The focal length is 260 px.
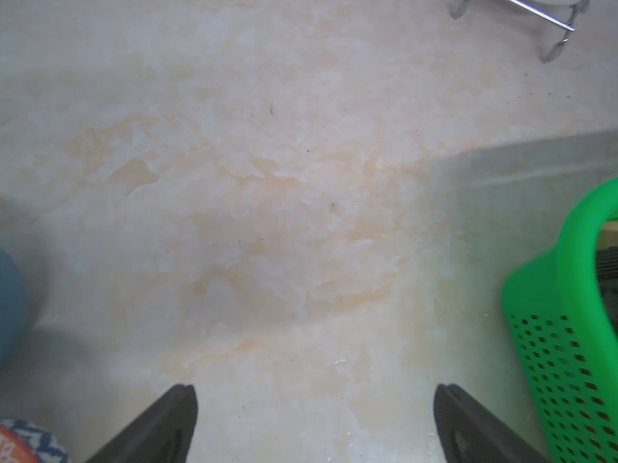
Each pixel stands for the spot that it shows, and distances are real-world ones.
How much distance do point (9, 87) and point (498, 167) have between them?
1.495 feet

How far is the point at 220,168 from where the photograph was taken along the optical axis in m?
0.232

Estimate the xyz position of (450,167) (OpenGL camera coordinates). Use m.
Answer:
(0.137, 0.057, -0.255)

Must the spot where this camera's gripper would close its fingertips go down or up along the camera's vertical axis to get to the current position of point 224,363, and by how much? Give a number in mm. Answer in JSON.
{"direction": "down", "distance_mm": 37}

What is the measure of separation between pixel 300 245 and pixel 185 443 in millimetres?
150

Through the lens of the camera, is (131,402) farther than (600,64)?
No

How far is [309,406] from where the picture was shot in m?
0.185

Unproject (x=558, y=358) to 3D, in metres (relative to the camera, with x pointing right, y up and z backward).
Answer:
(0.158, -0.075, -0.161)

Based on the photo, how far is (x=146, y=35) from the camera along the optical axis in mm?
266

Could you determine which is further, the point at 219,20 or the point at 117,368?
the point at 219,20

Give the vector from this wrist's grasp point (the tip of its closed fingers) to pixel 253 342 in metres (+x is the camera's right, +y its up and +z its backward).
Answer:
(-0.042, -0.025, -0.101)

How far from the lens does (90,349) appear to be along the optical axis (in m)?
0.180

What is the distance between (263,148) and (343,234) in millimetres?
104

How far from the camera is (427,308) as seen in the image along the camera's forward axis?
0.704 ft

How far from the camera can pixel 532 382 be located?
191mm

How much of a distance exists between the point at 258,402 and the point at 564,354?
0.657 feet

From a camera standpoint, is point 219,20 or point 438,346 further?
point 219,20

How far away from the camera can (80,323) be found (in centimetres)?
18.4

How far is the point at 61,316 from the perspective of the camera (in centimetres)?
18.4

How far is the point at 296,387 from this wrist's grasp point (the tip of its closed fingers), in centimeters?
11.0

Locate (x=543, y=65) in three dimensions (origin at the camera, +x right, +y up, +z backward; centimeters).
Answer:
(26.5, 17.6, -30.5)

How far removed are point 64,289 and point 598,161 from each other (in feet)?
1.644

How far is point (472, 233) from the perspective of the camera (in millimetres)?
238

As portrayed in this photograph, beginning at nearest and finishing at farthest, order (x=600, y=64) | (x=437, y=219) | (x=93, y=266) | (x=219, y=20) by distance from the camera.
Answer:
(x=93, y=266), (x=437, y=219), (x=219, y=20), (x=600, y=64)

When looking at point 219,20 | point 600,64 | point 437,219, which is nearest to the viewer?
point 437,219

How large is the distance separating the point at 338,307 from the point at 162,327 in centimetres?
13.5

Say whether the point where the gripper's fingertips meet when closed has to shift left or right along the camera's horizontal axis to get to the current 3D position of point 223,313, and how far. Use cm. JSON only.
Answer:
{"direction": "left", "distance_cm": 6.6}
